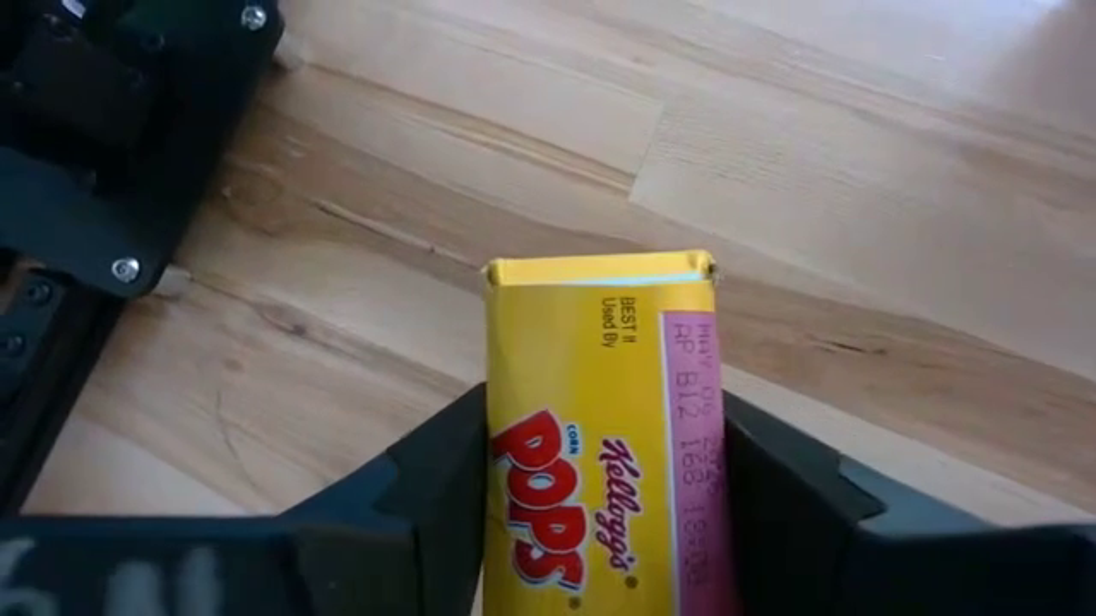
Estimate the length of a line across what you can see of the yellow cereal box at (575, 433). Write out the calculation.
Physical span ~ 3.5 cm
Opposite edges: (490, 433), (721, 433)
Span in the image = 721 - 490 = 231 px
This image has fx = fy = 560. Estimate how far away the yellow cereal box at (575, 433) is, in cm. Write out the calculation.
Distance from the camera = focal length * physical span / span in the image = 560 * 3.5 / 231 = 8.5 cm
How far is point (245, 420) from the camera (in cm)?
21.7
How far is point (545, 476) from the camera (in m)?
0.08
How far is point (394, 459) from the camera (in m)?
0.07
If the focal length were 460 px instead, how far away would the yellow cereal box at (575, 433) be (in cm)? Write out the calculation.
Distance from the camera = focal length * physical span / span in the image = 460 * 3.5 / 231 = 7.0 cm
